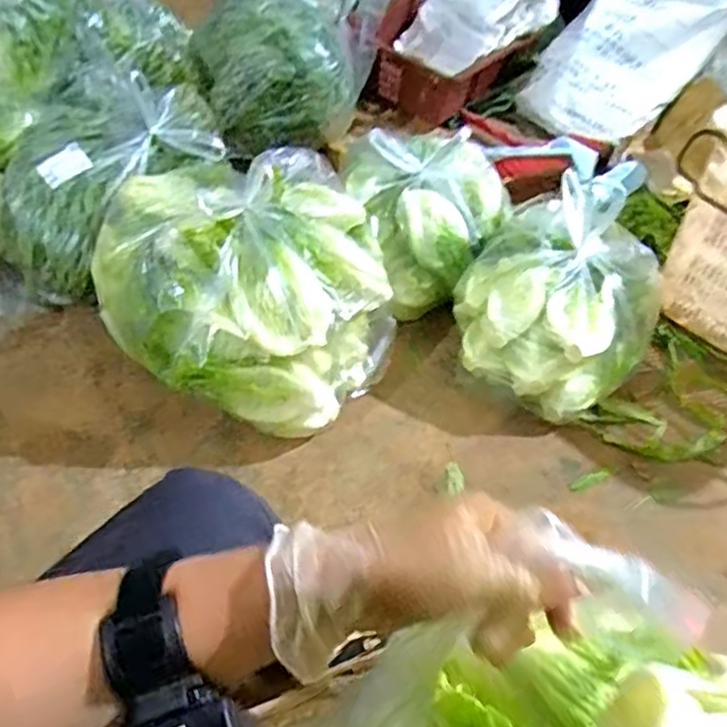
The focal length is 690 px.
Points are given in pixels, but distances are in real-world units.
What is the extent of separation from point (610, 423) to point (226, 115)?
99.8 cm

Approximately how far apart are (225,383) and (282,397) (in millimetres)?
79

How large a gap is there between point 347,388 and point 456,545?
726 millimetres

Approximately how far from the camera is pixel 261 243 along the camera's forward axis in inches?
35.82

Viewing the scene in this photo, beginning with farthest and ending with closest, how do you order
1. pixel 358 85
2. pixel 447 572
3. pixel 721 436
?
pixel 358 85
pixel 721 436
pixel 447 572

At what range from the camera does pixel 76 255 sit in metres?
1.06

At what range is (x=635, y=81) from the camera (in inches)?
70.37

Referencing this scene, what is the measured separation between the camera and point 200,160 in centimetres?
116.0

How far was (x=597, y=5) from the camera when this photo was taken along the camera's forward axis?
1.82m

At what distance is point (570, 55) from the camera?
1797mm

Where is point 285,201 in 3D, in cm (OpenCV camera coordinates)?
(-11.2, -23.3, 99.2)

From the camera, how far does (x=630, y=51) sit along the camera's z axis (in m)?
1.78

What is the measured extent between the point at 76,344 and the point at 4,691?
831 mm

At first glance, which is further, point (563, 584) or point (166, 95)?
point (166, 95)

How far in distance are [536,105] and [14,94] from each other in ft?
4.21

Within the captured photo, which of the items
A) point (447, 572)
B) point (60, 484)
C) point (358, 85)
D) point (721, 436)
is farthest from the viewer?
point (358, 85)

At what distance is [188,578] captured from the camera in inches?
12.68

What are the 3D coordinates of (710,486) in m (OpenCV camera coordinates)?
(0.510, 0.180, 1.009)

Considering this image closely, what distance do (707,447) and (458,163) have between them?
0.61 meters

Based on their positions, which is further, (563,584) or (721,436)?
(721,436)

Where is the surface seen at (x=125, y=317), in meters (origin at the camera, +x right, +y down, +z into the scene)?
(-0.349, -0.068, 1.007)

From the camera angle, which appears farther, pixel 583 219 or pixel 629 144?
pixel 629 144

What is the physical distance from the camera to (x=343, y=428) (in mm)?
1030
